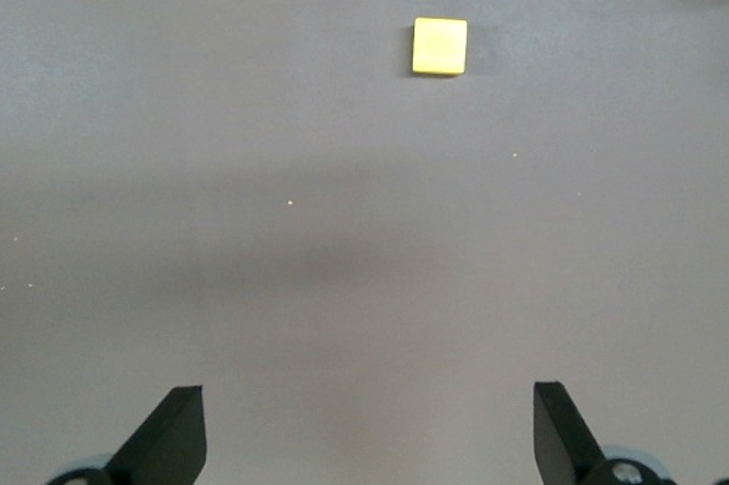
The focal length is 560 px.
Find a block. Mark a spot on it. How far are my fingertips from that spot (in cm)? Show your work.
Where the fingertips would meet: pixel (369, 394), depth ≈ 16.4 cm
Block: pixel (439, 47), depth ≈ 53.8 cm
Forward = object depth − fingertip depth = 53.8 − 16.4 = 37.4 cm
Right of the fingertips ≈ 4.3 cm
Down from the fingertips ≈ -19.8 cm
Straight-line distance = √(forward² + right² + down²) = √(37.4² + 4.3² + (-19.8)²) = 42.5 cm
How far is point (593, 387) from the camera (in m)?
0.644
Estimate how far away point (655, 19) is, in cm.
56.7
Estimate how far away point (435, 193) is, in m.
0.604
